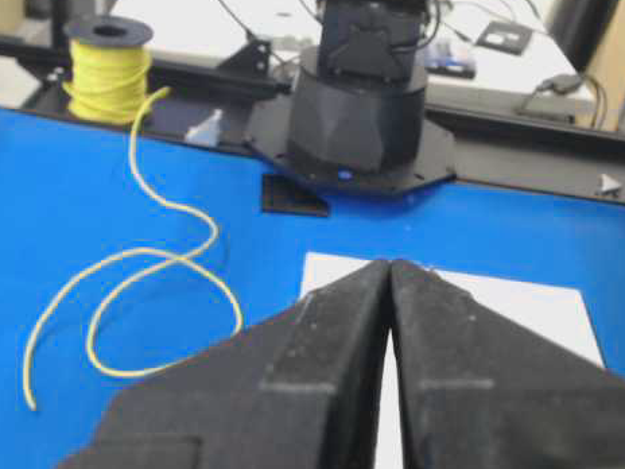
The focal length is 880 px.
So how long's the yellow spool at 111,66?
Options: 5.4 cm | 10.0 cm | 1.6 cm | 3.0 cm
10.0 cm
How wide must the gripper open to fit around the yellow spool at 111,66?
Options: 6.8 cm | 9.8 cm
6.8 cm
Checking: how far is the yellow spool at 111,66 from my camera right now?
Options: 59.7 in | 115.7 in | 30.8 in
30.8 in
